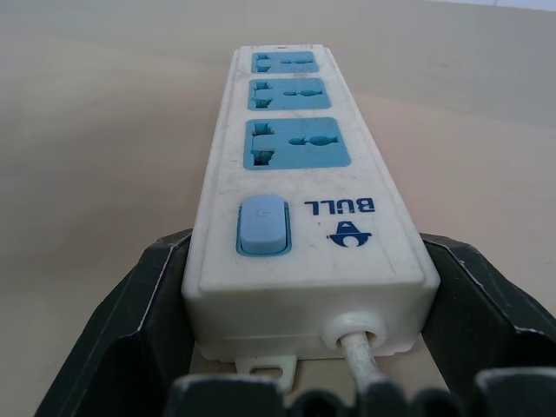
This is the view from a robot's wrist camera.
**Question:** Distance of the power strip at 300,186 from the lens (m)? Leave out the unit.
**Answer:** 0.091

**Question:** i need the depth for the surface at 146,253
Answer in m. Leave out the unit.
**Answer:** 0.074

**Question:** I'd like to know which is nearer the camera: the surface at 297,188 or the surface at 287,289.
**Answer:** surface at 287,289

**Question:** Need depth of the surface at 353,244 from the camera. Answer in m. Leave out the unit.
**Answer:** 0.076

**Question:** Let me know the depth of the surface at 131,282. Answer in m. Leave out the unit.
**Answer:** 0.066

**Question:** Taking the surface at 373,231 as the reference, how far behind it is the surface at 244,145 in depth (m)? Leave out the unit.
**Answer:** 0.029

